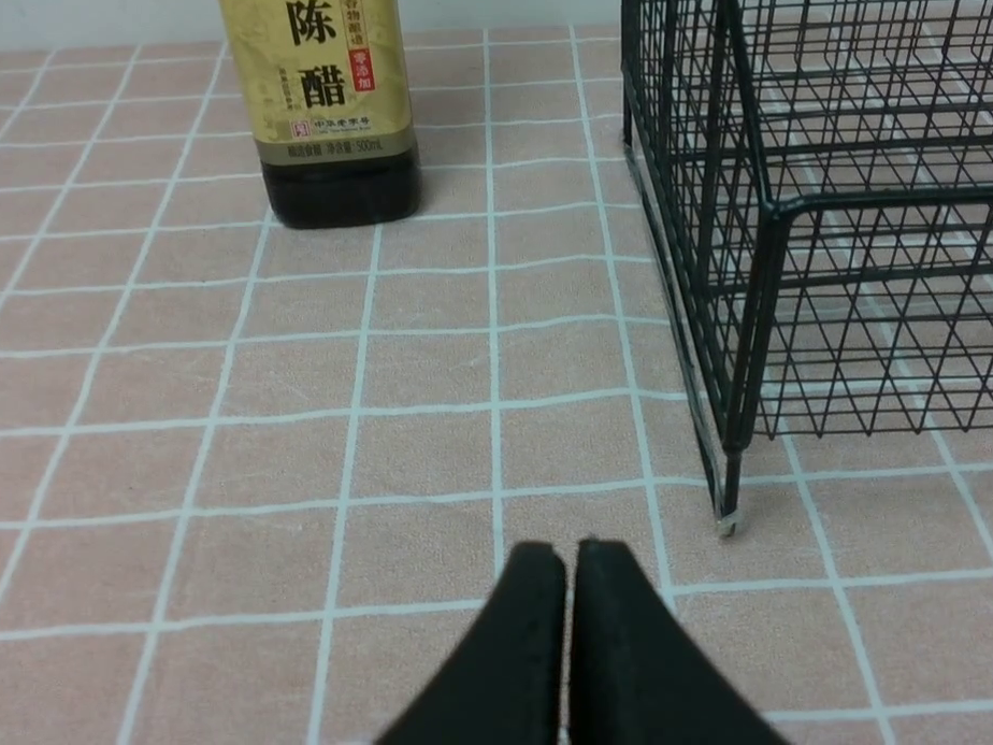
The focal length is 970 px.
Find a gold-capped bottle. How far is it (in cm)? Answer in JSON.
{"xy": [313, 26], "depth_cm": 33.4}
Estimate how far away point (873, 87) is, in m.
0.475
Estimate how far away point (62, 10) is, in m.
0.523
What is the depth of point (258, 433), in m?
0.300
